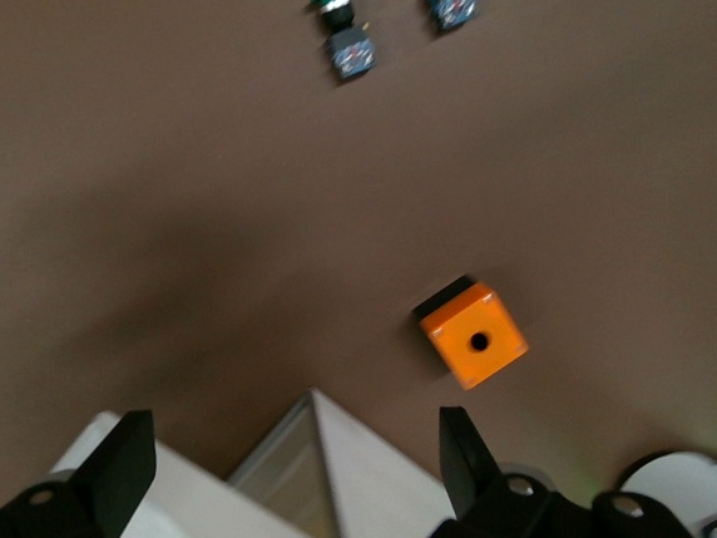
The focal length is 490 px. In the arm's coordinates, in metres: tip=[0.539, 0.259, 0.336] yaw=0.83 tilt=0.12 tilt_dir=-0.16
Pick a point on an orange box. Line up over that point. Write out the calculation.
Orange box: pixel (466, 321)
Spot straight below the gripper: (292, 226)
Error right in the image ≈ 0.167 m
Error up in the image ≈ -0.087 m
Image right, in the arm's axes = (cos(yaw), sin(yaw)) = (cos(0.83), sin(0.83)) = (0.675, 0.738)
Image up, in the arm's axes = (-sin(yaw), cos(yaw)) = (-0.738, 0.675)
Move = error right · image right + error up · image up = 0.167 · (0.675, 0.738) + (-0.087) · (-0.738, 0.675) = (0.177, 0.065) m
Target = tip + move = (0.539, 0.259) + (0.177, 0.065) = (0.716, 0.324) m
Distance to move = √(0.177² + 0.065²) = 0.189 m
Lined up to begin with (within 0.02 m)? 0.189 ≥ 0.02, so no
